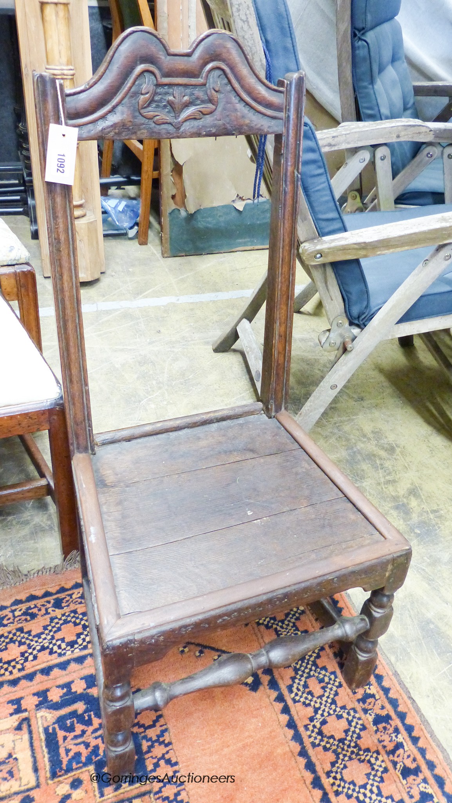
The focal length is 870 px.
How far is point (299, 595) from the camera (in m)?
1.203
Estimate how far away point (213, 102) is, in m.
1.255
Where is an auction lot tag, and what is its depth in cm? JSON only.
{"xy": [61, 154], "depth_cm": 118.4}
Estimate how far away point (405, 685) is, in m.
1.450
